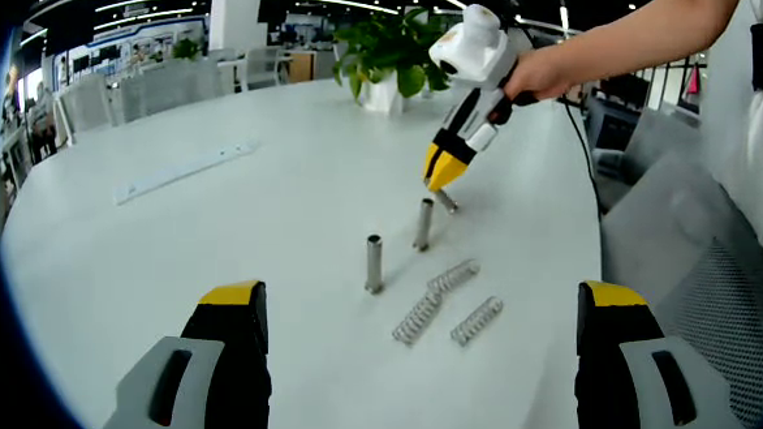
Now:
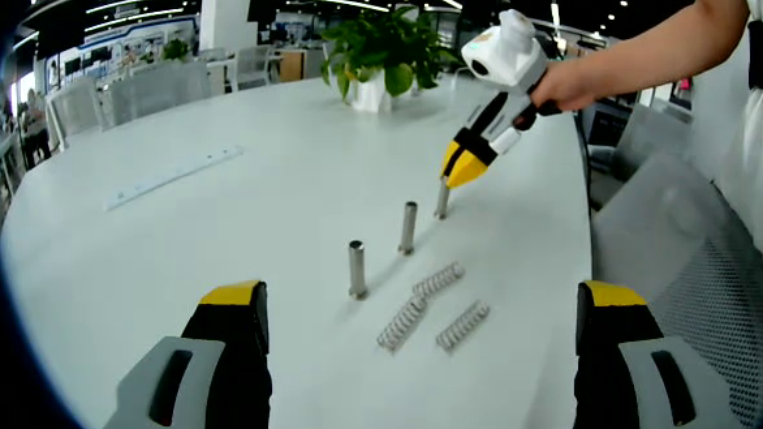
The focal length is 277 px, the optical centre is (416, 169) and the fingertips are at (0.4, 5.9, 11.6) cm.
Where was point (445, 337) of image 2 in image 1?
[460, 331]
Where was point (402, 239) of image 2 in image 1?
[417, 235]
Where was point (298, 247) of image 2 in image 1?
[312, 243]
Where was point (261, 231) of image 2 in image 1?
[272, 228]
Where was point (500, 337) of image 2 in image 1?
[512, 332]
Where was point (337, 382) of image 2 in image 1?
[351, 376]
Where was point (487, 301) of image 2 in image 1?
[501, 297]
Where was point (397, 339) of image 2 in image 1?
[413, 333]
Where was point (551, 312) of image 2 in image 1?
[559, 309]
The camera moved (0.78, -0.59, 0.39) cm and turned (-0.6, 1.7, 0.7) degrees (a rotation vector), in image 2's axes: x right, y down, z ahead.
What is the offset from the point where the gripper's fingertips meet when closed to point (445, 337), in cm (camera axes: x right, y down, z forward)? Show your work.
Match in image 1: (460, 331)
Lens distortion: too large to triangulate
Estimated depth ≈ 18.7 cm
Right of the camera ≈ 2.3 cm
Down from the camera ≈ 13.1 cm
Offset = (right, down, depth) - fingertips = (2.3, 13.1, 18.7) - (0.4, 5.9, 11.6) = (1.9, 7.2, 7.1) cm
If I closed now, would that point be between the fingertips? no
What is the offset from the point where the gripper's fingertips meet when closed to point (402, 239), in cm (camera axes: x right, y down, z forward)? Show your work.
Match in image 1: (417, 235)
Lens distortion: small
With the camera's turn undone = (417, 235) rotated by (0.6, -1.7, -0.7) degrees = (410, 232)
Shift in x = 410 - 402 = 8 px, too small to triangulate
Estimated depth ≈ 26.8 cm
Right of the camera ≈ -1.3 cm
Down from the camera ≈ 7.0 cm
Offset = (right, down, depth) - fingertips = (-1.3, 7.0, 26.8) - (0.4, 5.9, 11.6) = (-1.7, 1.1, 15.2) cm
If I closed now, would that point be between the fingertips? no
